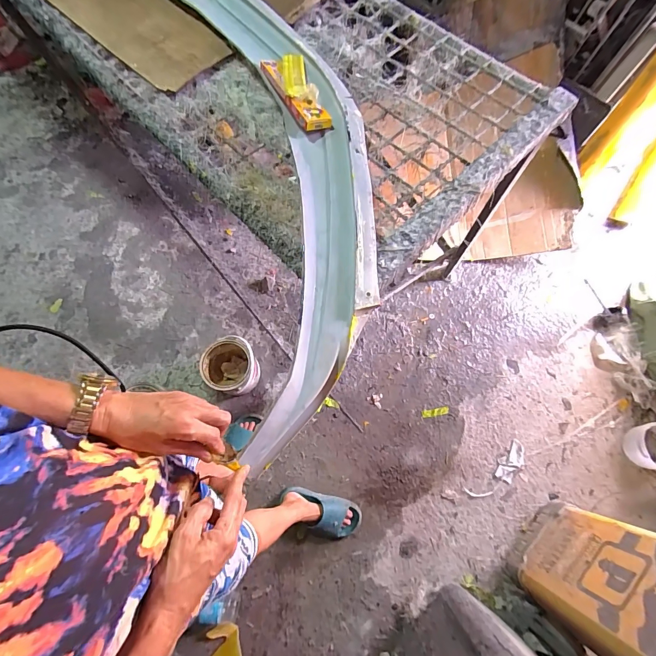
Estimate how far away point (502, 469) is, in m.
1.250
